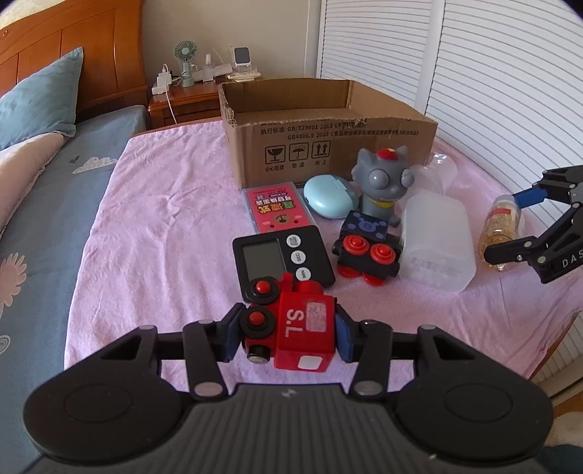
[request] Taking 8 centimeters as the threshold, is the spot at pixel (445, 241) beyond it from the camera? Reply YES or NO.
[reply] YES.
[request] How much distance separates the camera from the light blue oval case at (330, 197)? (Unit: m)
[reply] 0.249 meters.
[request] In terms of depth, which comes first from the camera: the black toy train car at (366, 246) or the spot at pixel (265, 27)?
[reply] The black toy train car at (366, 246).
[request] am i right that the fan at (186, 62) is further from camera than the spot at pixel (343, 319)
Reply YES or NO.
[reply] YES.
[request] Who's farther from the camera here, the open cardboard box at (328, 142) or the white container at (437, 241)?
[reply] The open cardboard box.
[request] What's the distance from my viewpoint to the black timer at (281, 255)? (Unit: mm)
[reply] 202 millimeters.
